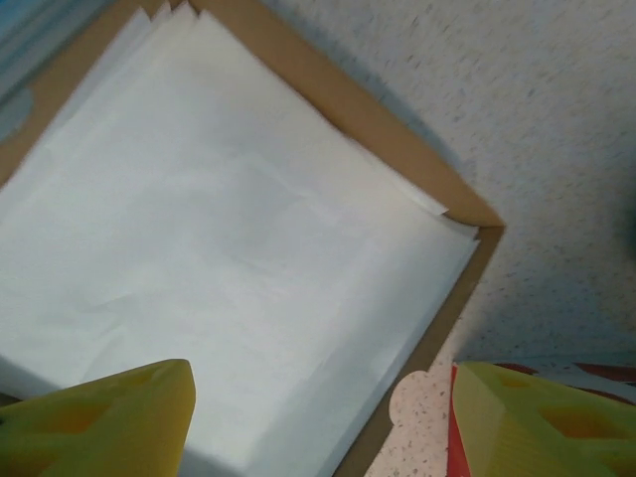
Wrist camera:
Question: What is the distance between the camera and the surface at (470, 124)? Answer in a sentence.
Answer: It's 10.7 in away.

Question: Where along the depth axis is the surface at (293, 215), counting from the camera? Tell me briefly.
Answer: Close to 8.6 in.

Question: From where this photo was taken, how far away is the surface at (123, 171)? Tell me briefly.
Answer: Looks like 7.6 in.

Question: Find the distance between the surface at (246, 364) and the camera. Tell me briefly.
Answer: About 8.2 in from the camera.

Question: Could you figure out which of the surface at (79, 59) and the surface at (286, 107) is farther away? Tell me briefly.
Answer: The surface at (286, 107).

Question: Could you check if the surface at (308, 202) is closer to the camera than 5 in?
Answer: nope

